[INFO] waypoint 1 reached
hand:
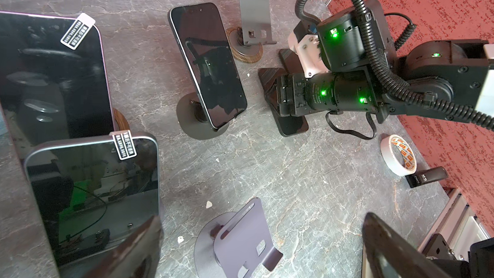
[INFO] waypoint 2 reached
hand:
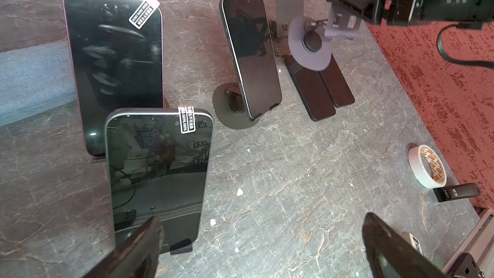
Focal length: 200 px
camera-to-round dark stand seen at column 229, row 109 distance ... 33.1 centimeters
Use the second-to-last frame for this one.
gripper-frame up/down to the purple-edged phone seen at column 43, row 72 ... 3.9 centimeters up
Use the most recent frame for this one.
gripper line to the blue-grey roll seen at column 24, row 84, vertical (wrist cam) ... 1.7 centimeters up
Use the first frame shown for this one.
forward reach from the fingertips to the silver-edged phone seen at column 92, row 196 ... 4.4 centimeters
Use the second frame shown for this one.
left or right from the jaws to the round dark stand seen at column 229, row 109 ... Left
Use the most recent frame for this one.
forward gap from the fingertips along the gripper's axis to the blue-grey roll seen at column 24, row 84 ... 13.8 centimeters
